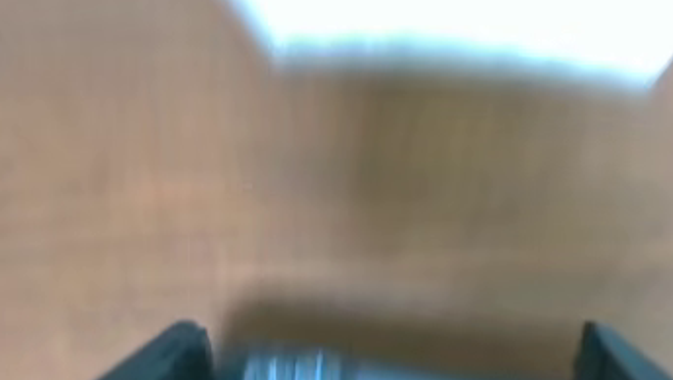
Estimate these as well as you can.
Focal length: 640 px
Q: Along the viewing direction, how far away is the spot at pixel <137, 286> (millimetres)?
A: The camera is 315 millimetres from the spot at pixel <137, 286>.
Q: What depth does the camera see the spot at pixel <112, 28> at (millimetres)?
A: It's 347 millimetres away.
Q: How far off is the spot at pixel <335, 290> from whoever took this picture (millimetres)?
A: Somewhere near 298 millimetres.
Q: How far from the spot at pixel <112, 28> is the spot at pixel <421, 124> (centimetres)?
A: I get 17.3 centimetres.
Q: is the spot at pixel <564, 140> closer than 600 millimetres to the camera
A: Yes.
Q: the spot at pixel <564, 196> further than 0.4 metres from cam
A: No.
